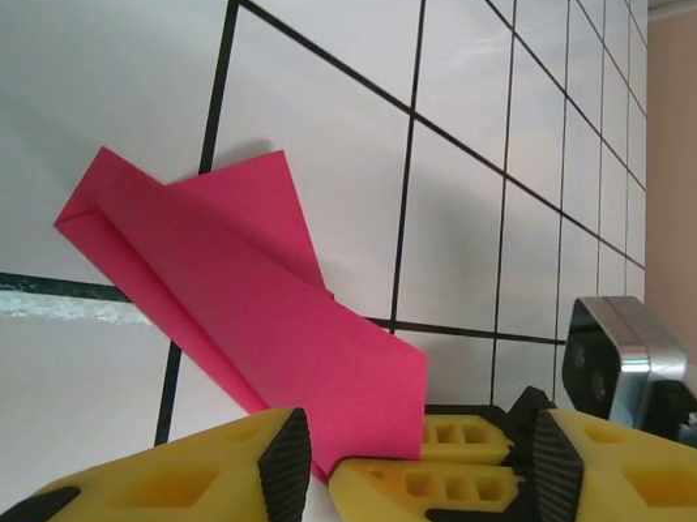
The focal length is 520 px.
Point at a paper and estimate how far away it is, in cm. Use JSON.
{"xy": [213, 257], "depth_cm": 14.9}
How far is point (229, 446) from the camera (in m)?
0.075
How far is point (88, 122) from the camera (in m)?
0.131
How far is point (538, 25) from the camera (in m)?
0.379
